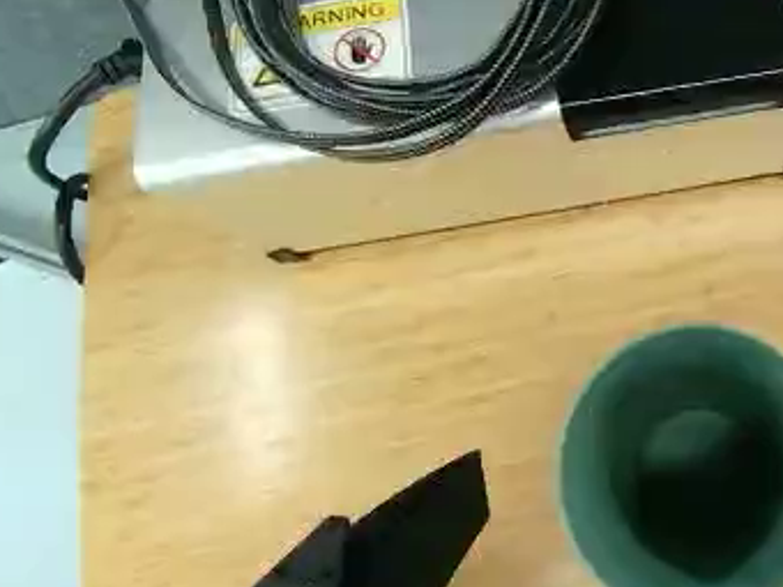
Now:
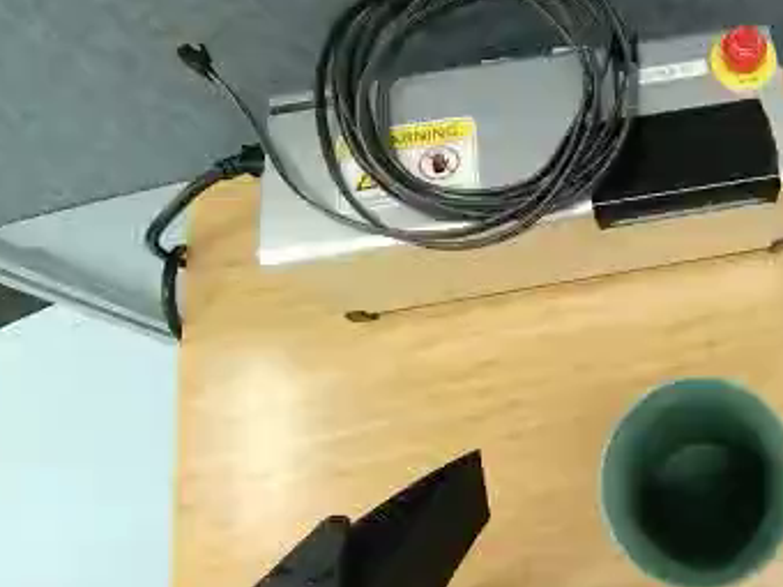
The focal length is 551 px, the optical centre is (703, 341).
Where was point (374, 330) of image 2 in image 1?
[306, 272]
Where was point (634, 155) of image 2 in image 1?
[613, 41]
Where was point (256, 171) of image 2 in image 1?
[138, 69]
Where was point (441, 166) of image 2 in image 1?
[361, 55]
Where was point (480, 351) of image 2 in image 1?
[434, 298]
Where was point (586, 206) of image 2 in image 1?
[550, 107]
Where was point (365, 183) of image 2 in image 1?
[264, 77]
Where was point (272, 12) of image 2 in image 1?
out of view
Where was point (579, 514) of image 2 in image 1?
[555, 493]
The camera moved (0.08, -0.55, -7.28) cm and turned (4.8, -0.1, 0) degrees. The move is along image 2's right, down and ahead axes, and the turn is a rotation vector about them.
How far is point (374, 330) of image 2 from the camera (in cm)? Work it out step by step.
Same point in image 1: (306, 272)
Lens distortion: small
Without the rotation = (306, 272) rotated by (-4.8, 0.1, 0) degrees = (310, 319)
Disparity in x = 310 - 374 = -64 px
Pixels from centre = 310 - 703 = -393 px
Depth = (focal length * move right - pixels from centre * move ahead) / disparity = (551 * 0.08 - (-393) * (-7.28)) / (-64) = (44.08 - 2861.04) / (-64) = -2816.96 / (-64) = 44.0 cm
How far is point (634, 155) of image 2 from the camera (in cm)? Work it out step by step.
Same point in image 1: (613, 41)
Lens distortion: small
Without the rotation = (613, 41) rotated by (-4.8, 0.1, 0) degrees = (618, 98)
Disparity in y = 98 - 155 = -57 px
Pixels from centre = 98 - 341 = -243 px
Depth = (focal length * move down - pixels from centre * move ahead) / disparity = (551 * (-0.55) - (-243) * (-7.28)) / (-57) = (-303.05 - 1769.04) / (-57) = -2072.09 / (-57) = 36.4 cm
